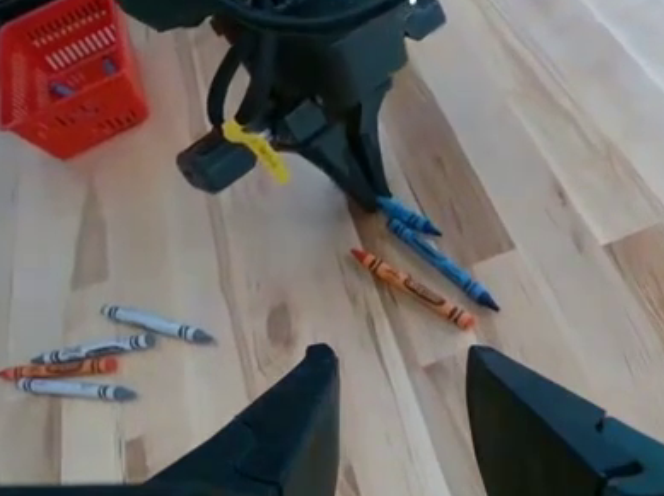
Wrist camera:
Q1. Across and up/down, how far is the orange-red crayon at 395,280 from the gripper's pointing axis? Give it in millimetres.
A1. Go 11 millimetres right and 67 millimetres down.

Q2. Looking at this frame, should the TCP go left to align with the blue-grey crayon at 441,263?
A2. No.

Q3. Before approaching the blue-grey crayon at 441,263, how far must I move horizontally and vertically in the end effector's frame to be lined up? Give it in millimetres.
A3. Go 38 millimetres right and 56 millimetres down.

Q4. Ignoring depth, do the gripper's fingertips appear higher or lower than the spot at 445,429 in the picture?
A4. In the picture, the gripper's fingertips appear higher than the spot at 445,429.

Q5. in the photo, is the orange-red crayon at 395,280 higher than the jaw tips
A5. Yes.

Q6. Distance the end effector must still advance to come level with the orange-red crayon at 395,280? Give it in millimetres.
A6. 220 millimetres.

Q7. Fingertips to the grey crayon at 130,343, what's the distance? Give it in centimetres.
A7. roughly 30.3 centimetres

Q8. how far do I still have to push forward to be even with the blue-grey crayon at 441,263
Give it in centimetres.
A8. Around 22.2 centimetres forward.

